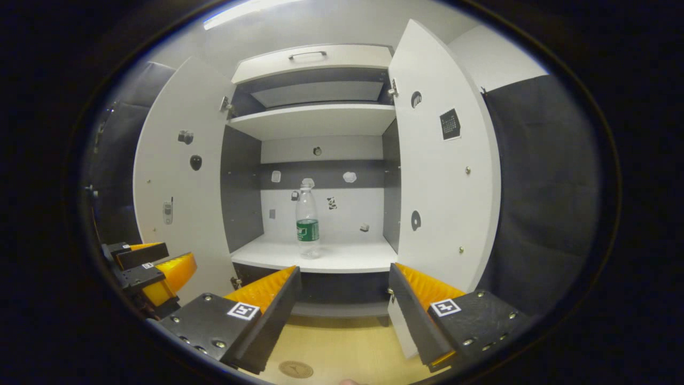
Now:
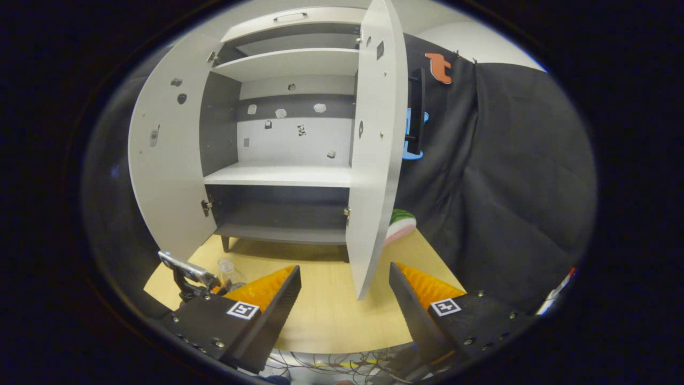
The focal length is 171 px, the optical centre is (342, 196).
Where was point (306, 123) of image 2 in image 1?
[336, 195]
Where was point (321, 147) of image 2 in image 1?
[354, 222]
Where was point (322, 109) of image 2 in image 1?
[352, 179]
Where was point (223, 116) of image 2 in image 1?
[244, 183]
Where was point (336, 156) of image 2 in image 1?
[370, 230]
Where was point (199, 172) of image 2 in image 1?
[225, 249]
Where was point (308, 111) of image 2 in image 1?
[337, 181]
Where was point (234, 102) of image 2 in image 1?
[256, 166]
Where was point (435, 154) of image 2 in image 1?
hidden
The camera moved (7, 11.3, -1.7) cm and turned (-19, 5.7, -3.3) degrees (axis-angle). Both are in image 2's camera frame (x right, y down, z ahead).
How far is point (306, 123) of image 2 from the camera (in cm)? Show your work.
Same point in image 1: (336, 195)
Lens distortion: too large to triangulate
Depth by eye ≈ 62.3 cm
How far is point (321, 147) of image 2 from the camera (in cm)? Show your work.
Same point in image 1: (354, 222)
Lens distortion: too large to triangulate
Depth by eye ≈ 67.4 cm
